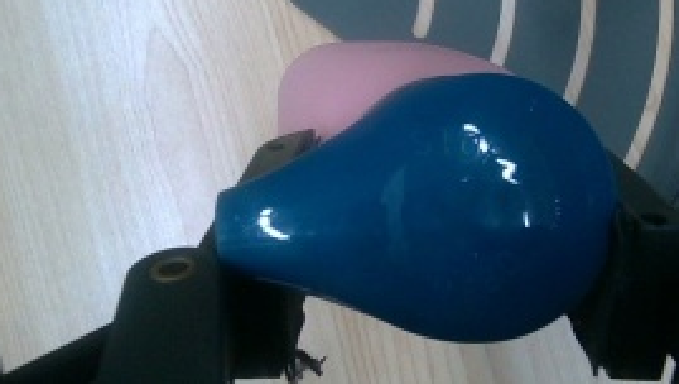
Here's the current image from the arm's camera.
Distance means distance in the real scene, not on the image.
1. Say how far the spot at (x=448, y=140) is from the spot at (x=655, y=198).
0.034 m
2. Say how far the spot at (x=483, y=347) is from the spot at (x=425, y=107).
0.211 m
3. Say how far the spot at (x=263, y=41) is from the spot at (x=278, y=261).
0.199 m
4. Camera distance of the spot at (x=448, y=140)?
0.075 m
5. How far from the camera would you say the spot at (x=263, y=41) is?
0.258 m
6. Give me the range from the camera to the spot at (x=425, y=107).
0.078 m
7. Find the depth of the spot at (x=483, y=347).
0.263 m
